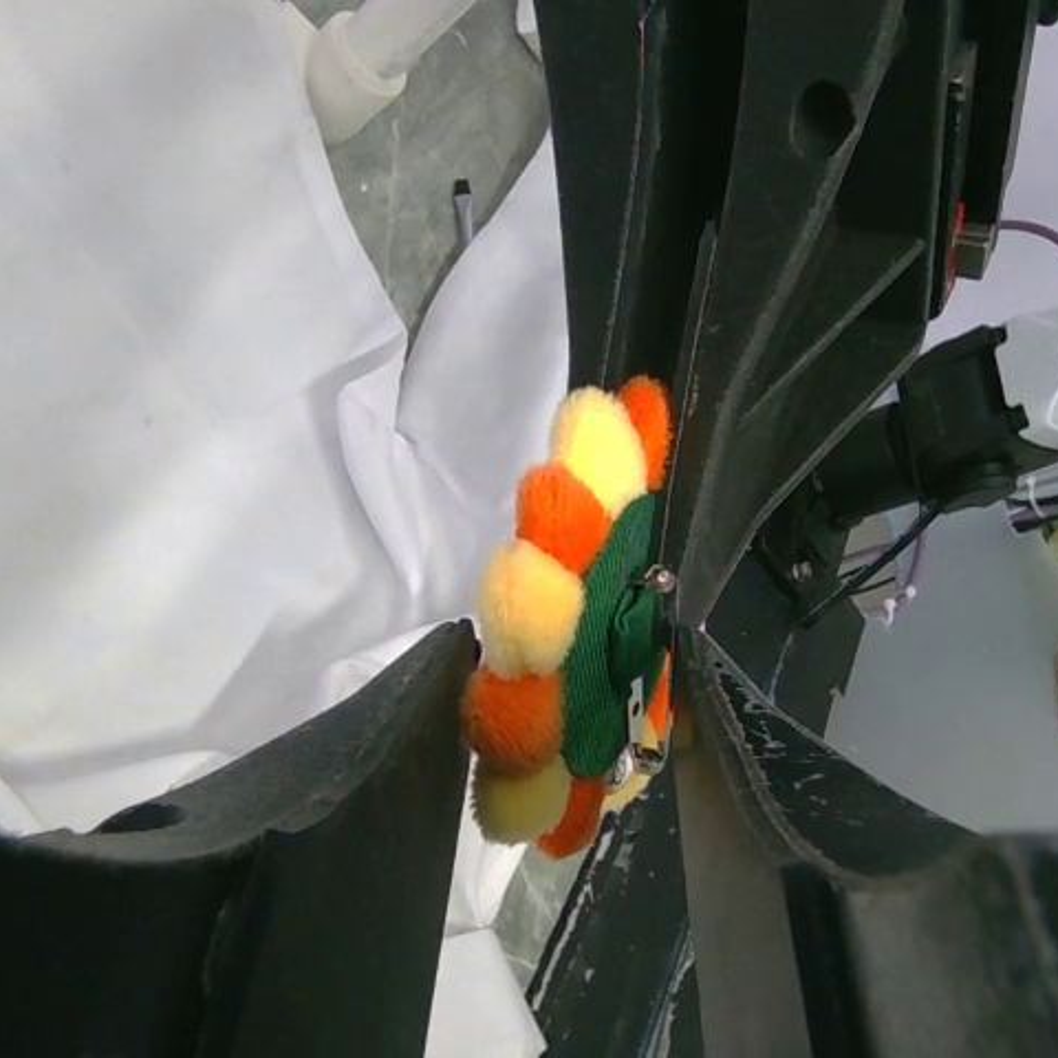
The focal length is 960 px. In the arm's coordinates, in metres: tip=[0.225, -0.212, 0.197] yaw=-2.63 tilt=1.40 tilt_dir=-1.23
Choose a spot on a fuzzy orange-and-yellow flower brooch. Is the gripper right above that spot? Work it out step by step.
Fuzzy orange-and-yellow flower brooch: pixel (569, 688)
Where the gripper would land: (133, 793)
Error right in the picture ≈ -0.017 m (measured in the arm's xy plane; from this camera angle, the point appears right of the landing spot)
Error up in the picture ≈ -0.014 m (measured in the arm's xy plane; from this camera angle, the point appears above the landing spot)
Picture right, in the arm's axes = (cos(yaw), sin(yaw)) = (cos(-2.63), sin(-2.63)) = (-0.872, -0.490)
Picture up, in the arm's axes = (-sin(yaw), cos(yaw)) = (0.490, -0.872)
Move = error right · picture right + error up · picture up = -0.017 · (-0.872, -0.490) + (-0.014) · (0.490, -0.872) = (0.008, 0.021) m
Goal = tip + move = (0.225, -0.212) + (0.008, 0.021) = (0.233, -0.191) m
Distance to move = √(0.008² + 0.021²) = 0.022 m
Lined up (within 0.02 m)? 0.022 ≥ 0.02, so no
